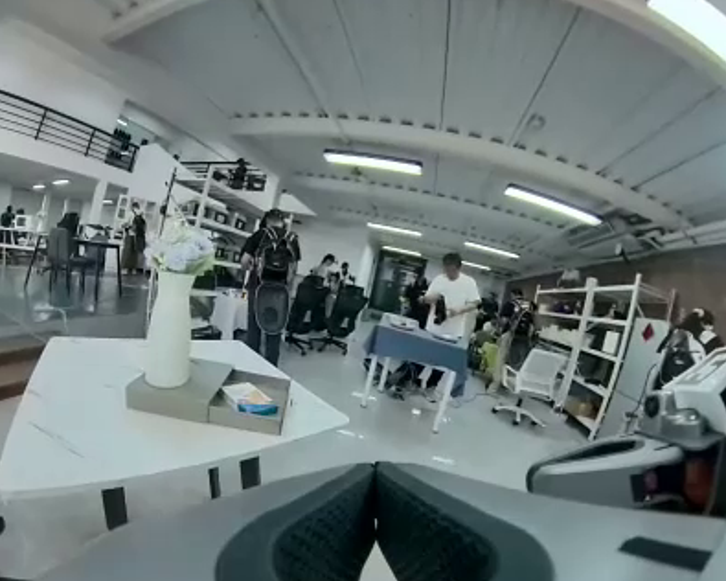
How far would I have to move to get from the point at (513, 129) to the package @ (249, 399) in a straight line? Give it in meters. Number only.

3.05

Estimate the distance between the camera and the point at (539, 199). Give it in meters. Number only.

2.77

Looking at this photo, what's the depth of the point at (513, 129)? Give it in meters. Number only.

2.34

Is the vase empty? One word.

No

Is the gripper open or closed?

The gripper looks closed, with its two dark fingers meeting at the tip.

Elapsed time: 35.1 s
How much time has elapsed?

35.1 seconds

How far into the scene is the package @ (249, 399), counting from the camera? Give it in meters. Number only.

0.59

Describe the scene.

This is a wide-angle view of a bright, busy workshop or office with long ceiling lights, shelving and several people. In front on the left is a white table with a white vase of pale flowers and a grey open-topped box. Further back, a person in a white T-shirt stands at a table with a blue cover.

